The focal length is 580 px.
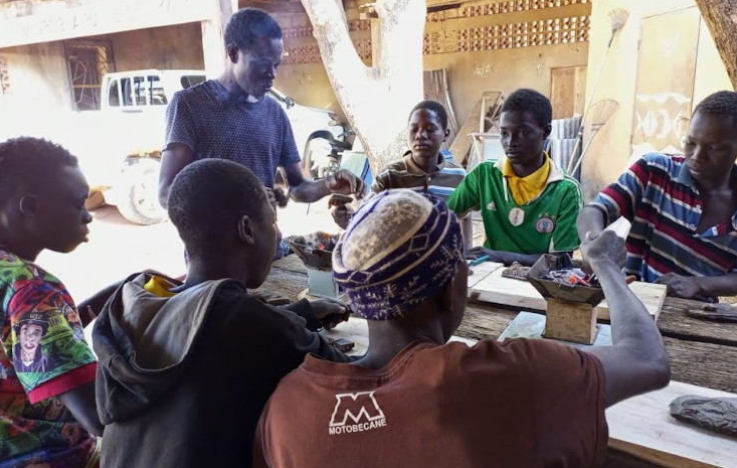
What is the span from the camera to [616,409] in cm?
134

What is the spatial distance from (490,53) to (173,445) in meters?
10.4

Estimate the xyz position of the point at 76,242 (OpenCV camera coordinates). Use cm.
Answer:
(-86, 2, 170)

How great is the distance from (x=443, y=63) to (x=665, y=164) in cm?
923

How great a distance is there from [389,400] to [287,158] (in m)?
2.27

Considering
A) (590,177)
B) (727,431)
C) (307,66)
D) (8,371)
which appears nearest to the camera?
(727,431)

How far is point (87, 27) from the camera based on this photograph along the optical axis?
28.9 ft

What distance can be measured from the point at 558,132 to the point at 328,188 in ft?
21.7

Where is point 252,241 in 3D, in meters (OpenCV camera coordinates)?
(-0.29, 0.02, 1.44)

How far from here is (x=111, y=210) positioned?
32.6ft

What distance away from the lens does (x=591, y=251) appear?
1.43m

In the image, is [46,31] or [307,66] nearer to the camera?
[46,31]

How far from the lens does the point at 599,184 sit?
25.5 ft

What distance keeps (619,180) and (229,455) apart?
2077 mm

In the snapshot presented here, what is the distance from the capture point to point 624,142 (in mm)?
7087

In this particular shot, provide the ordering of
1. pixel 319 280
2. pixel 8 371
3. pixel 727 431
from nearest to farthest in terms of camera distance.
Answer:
1. pixel 727 431
2. pixel 8 371
3. pixel 319 280

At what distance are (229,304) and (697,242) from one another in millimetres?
2014

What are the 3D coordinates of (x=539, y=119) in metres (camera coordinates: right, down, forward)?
(0.80, -0.54, 2.72)

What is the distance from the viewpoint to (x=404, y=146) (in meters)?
6.88

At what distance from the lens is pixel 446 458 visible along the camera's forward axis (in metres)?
0.88

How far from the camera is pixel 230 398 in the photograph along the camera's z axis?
1145 millimetres

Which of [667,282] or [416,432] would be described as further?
[667,282]

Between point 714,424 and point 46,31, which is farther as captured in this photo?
point 46,31
